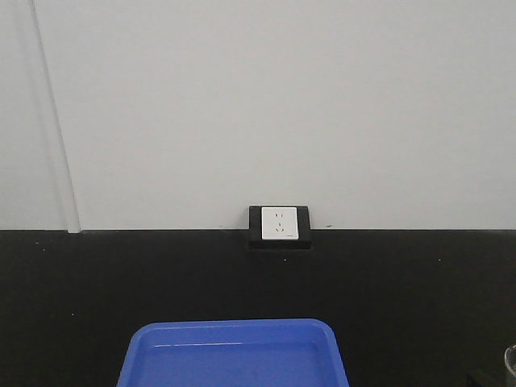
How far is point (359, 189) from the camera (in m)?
0.962
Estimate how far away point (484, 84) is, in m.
0.864
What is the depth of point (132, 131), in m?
0.902
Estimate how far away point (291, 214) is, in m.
0.951
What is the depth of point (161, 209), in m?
0.984
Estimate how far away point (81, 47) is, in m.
0.826
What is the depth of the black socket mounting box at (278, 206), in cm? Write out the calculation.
Endpoints: (248, 206), (307, 205)
True span ≈ 14.5 cm
Span in the image = √((307 - 248)² + (206 - 205)²) = 59 px
Focal length ≈ 400 px
Distance = focal length · true span / span in the image = 400 · 14.5 / 59 = 98.3 cm
